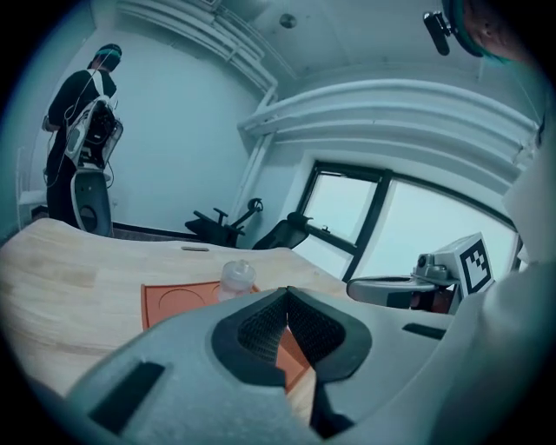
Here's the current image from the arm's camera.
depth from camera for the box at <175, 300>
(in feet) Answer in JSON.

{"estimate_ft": 0.6}

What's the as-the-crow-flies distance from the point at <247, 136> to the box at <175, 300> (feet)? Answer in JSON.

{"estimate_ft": 7.7}

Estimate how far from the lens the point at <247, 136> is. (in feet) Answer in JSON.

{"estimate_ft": 6.2}

